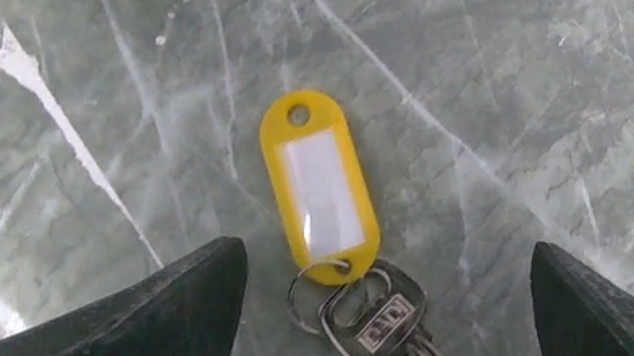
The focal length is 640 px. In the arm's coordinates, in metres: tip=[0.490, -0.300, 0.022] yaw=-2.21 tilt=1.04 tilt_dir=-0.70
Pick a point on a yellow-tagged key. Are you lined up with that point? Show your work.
Yellow-tagged key: at (319, 183)
Spot straight below the gripper: (414, 260)
Gap right in the image ≈ -0.023 m
Gap up in the image ≈ 0.018 m
Image right, in the arm's axes = (cos(yaw), sin(yaw)) = (cos(-2.21), sin(-2.21)) = (-0.597, -0.803)
Image up, in the arm's axes = (-sin(yaw), cos(yaw)) = (0.803, -0.597)
Move = gap right × image right + gap up × image up = -0.023 × (-0.597, -0.803) + 0.018 × (0.803, -0.597) = (0.028, 0.008) m
Target = tip + move = (0.490, -0.300) + (0.028, 0.008) = (0.518, -0.292) m
Length of the move = √(0.028² + 0.008²) = 0.029 m
Lined up (within 0.02 m)? 0.029 ≥ 0.02, so no
